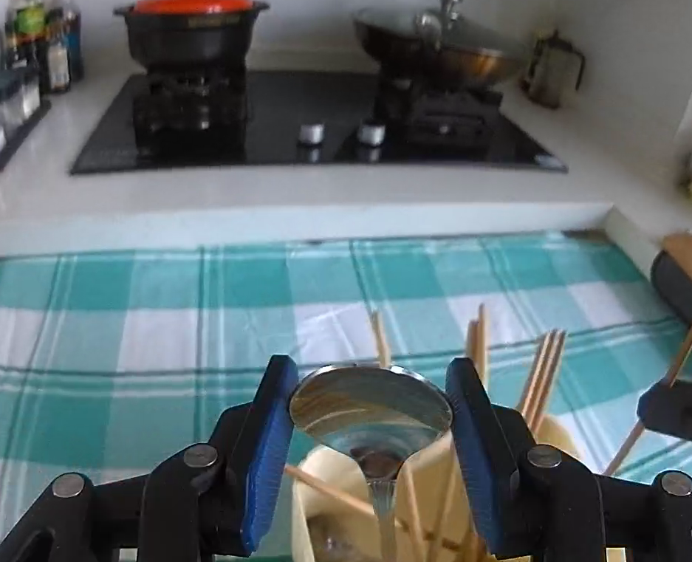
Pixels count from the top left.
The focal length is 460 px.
**When you look at this picture and think about how far things are from the camera, which would you say is nearer, the surface at <645, 443> or the surface at <577, 501>?**
the surface at <577, 501>

**Could you figure out which of the surface at <96, 33> and the surface at <259, 323> is farther away?**
the surface at <96, 33>

**How much more depth does the surface at <384, 109> have than the surface at <186, 175>?**
233 mm

**Taking depth into account, what's the distance between the surface at <384, 109> and the surface at <577, 501>?**
777 mm

**How far is the surface at <609, 280> from me, looking through this camera?**
565 mm

